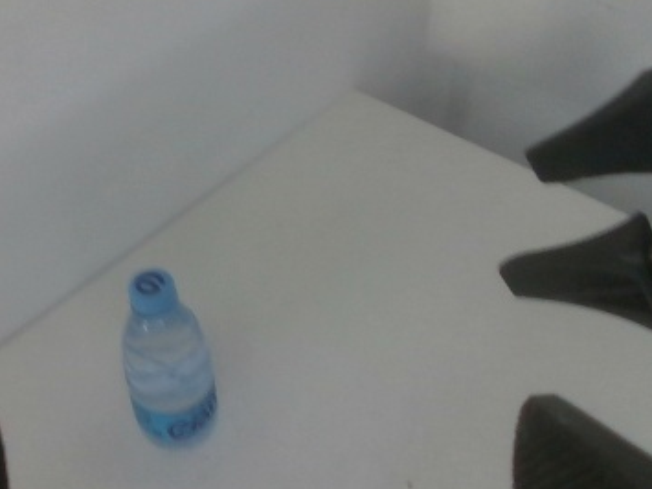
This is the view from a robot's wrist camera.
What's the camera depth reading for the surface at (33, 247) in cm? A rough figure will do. 69 centimetres
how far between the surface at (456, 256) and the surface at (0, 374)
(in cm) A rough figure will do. 42 centimetres
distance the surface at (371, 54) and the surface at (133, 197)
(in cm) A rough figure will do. 36 centimetres
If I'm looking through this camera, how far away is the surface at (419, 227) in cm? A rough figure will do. 81 centimetres
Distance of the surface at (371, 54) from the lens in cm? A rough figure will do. 97 centimetres
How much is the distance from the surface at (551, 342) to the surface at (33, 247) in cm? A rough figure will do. 44 centimetres
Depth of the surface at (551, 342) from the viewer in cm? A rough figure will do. 72 centimetres
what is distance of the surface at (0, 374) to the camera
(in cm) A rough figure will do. 69 centimetres
